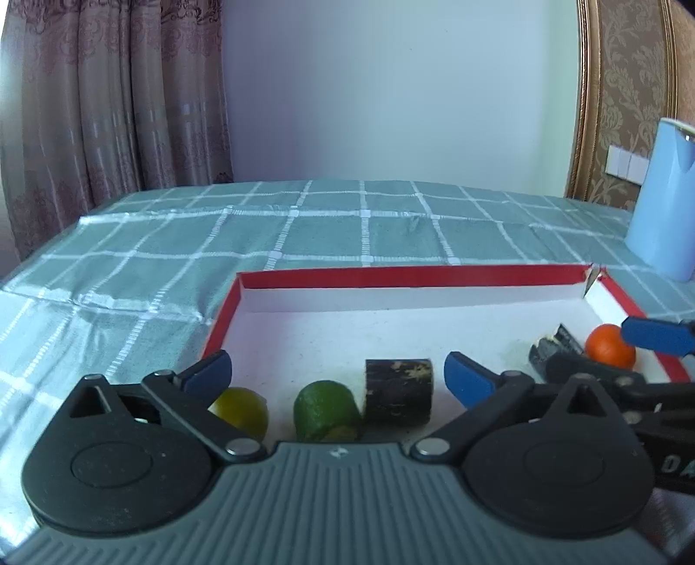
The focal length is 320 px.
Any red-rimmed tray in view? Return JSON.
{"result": true}
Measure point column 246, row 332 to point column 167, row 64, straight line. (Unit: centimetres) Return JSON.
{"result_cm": 107.8}
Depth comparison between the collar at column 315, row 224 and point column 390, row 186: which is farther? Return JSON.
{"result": null}
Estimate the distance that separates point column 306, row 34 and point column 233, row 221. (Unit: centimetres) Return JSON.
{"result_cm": 89.2}
